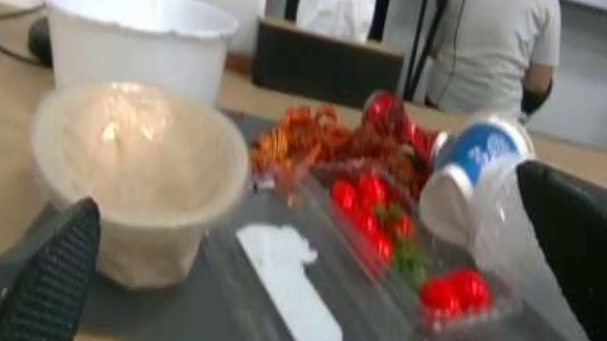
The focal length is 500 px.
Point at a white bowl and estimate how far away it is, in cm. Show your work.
Location: (118, 31)
Endpoints: (50, 31), (226, 47)
Size in the image = √((226 − 50)² + (47 − 31)²) = 177 px
Real size ≈ 18.0 cm
Distance = focal length × real size / size in the image = 500 × 18.0 / 177 = 50.8 cm
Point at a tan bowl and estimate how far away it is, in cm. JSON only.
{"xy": [154, 153], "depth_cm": 41.5}
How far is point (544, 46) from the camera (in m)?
1.986
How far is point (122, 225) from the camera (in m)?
0.253
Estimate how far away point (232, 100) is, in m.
0.695
